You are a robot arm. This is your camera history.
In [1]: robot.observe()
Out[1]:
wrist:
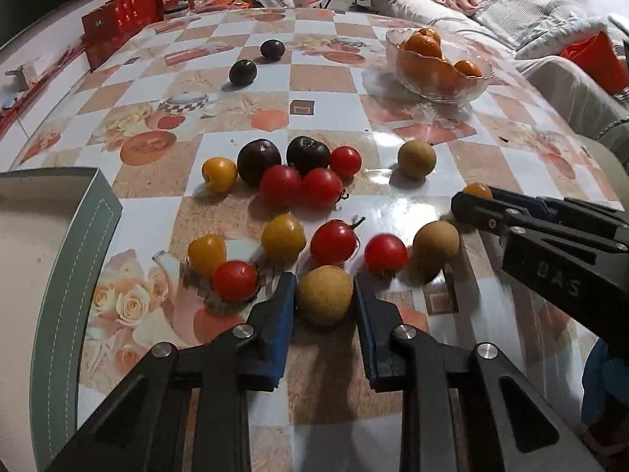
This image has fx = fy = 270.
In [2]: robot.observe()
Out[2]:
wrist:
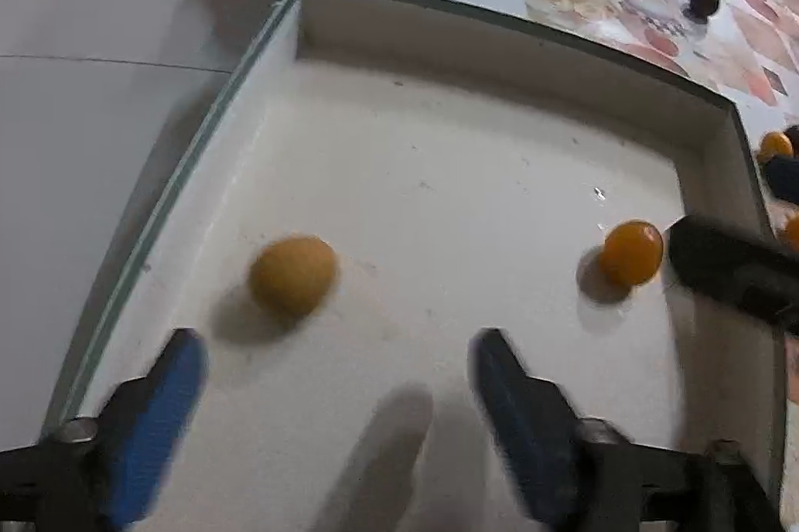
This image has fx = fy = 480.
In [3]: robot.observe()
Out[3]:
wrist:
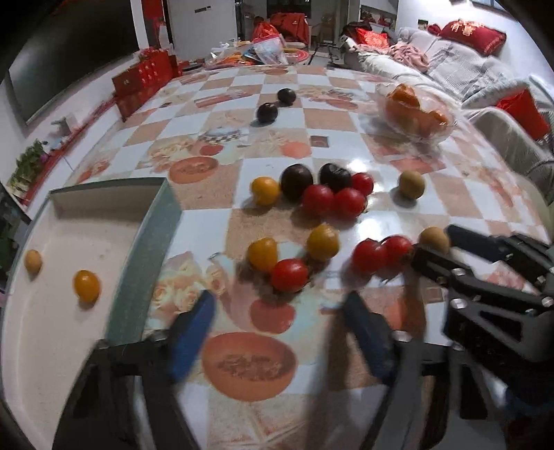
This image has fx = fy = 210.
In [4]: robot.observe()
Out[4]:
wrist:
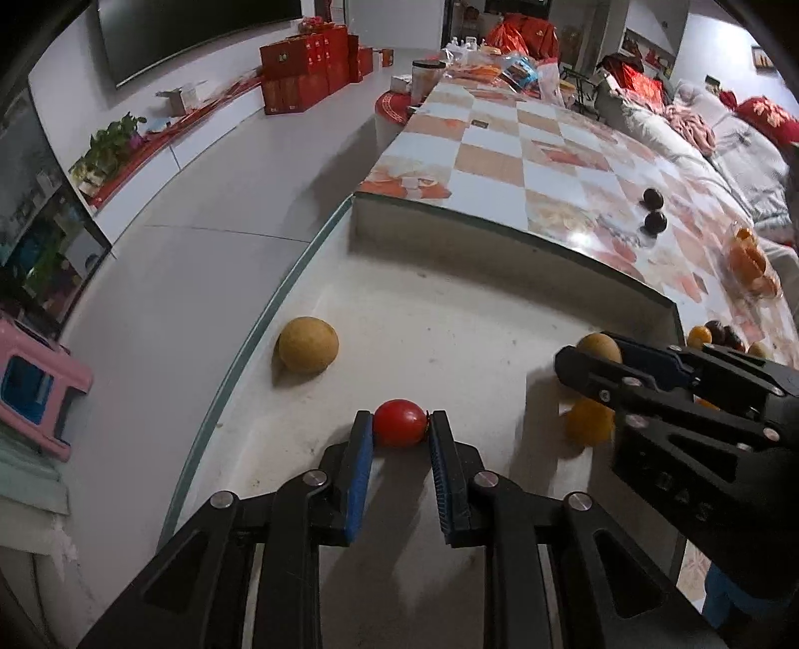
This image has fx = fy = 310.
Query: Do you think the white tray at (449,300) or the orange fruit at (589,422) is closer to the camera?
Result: the orange fruit
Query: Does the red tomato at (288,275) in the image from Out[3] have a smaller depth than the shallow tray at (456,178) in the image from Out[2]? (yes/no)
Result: yes
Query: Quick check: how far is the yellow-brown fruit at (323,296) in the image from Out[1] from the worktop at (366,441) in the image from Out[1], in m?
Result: 0.073m
